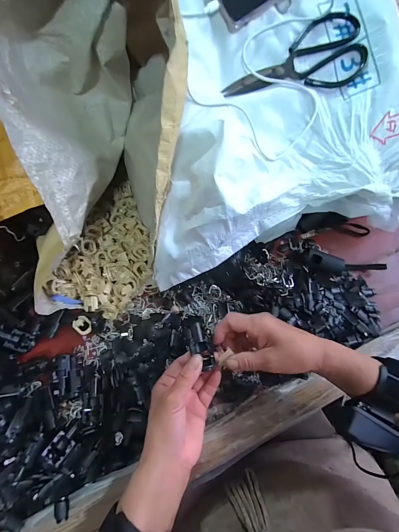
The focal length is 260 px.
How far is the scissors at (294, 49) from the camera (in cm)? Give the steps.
Edge pixels: (232, 96), (343, 12)
Physical size across the view ≈ 20.3 cm
Apparent size = √((343 − 232)² + (96 − 12)²) = 139 px
Distance from the camera = focal length × physical size ÷ apparent size = 260 × 20.3 ÷ 139 = 38.0 cm
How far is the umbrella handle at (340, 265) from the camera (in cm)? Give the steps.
Edge pixels: (303, 252), (385, 269)
Physical size across the view ≈ 14.3 cm
Apparent size = √((385 − 303)² + (269 − 252)²) = 84 px
Distance from the camera = focal length × physical size ÷ apparent size = 260 × 14.3 ÷ 84 = 44.3 cm
